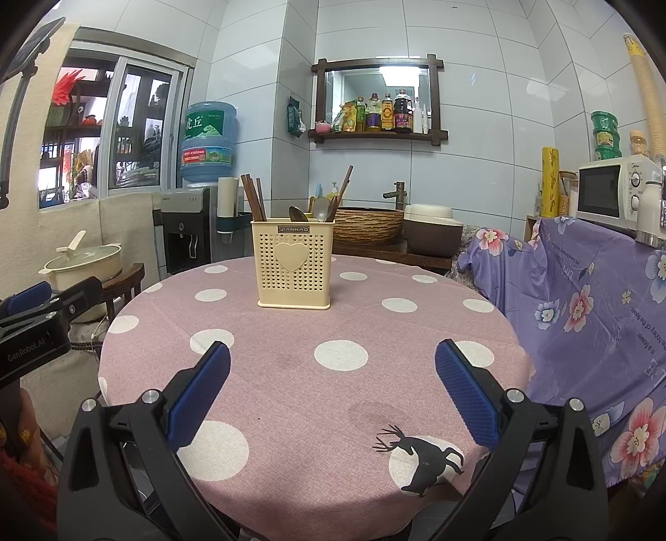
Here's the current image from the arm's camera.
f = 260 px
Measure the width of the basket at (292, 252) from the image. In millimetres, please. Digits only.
130
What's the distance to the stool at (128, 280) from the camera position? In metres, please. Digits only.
0.519
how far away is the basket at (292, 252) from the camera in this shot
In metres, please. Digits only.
0.424
